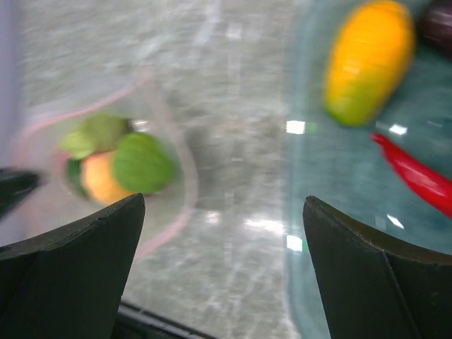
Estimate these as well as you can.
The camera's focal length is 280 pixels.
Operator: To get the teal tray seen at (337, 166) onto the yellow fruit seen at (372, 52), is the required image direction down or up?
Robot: up
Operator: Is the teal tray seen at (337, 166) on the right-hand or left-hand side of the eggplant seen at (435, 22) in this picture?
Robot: left
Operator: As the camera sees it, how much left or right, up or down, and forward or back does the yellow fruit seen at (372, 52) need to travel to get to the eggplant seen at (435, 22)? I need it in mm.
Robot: 47 mm to the right, then 21 mm up, then 8 mm back
